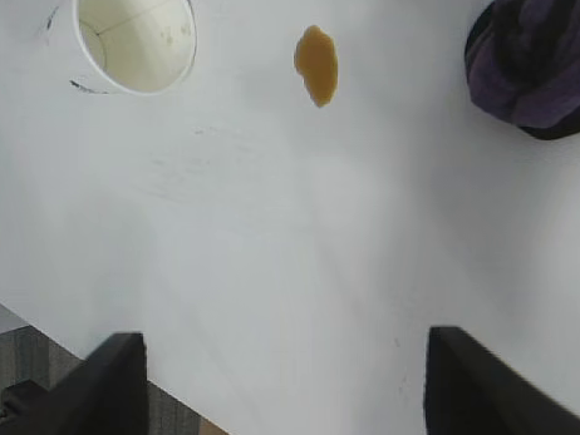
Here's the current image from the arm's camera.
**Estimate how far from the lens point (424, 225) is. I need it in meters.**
0.340 m.

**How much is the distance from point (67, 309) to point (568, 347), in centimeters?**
40.1 cm.

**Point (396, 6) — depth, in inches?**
13.3 in.

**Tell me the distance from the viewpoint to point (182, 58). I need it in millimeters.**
436 mm.

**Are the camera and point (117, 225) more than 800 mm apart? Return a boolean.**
False

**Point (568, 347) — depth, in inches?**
11.9 in.

